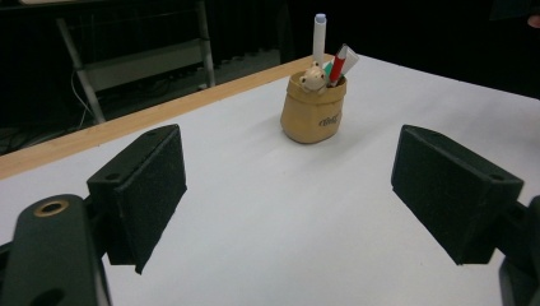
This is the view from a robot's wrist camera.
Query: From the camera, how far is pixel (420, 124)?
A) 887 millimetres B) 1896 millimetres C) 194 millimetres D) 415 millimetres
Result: D
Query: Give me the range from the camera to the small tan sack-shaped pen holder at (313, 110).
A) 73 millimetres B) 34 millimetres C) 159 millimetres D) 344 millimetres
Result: D
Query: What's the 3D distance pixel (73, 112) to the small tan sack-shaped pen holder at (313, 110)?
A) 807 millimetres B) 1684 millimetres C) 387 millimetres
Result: B
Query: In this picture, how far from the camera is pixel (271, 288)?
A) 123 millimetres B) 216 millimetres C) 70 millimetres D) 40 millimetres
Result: B
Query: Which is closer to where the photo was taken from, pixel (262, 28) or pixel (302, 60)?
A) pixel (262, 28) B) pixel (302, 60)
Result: B
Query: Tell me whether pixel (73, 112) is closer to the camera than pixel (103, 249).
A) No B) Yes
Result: A
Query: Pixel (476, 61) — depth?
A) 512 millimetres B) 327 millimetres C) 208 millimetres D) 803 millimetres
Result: D
